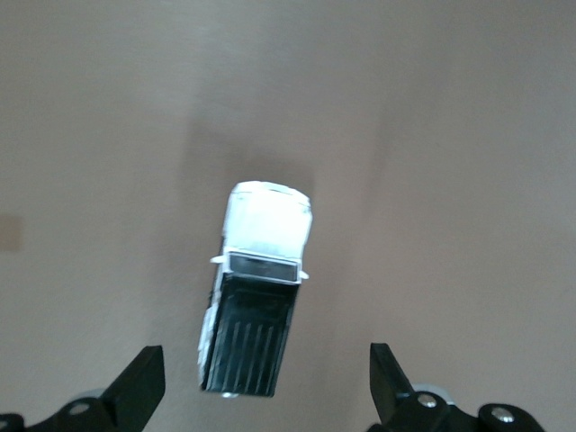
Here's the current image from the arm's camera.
viewer distance to pixel (74, 228) (inches) = 8.5
pixel (146, 270) z distance from camera (inches) = 9.0
pixel (473, 75) range from camera (inches) = 9.8
pixel (277, 338) distance from viewpoint (inches) = 7.6
range to pixel (424, 161) (inches) = 10.0
farther from viewpoint pixel (107, 406) vs pixel (456, 261) = pixel (456, 261)
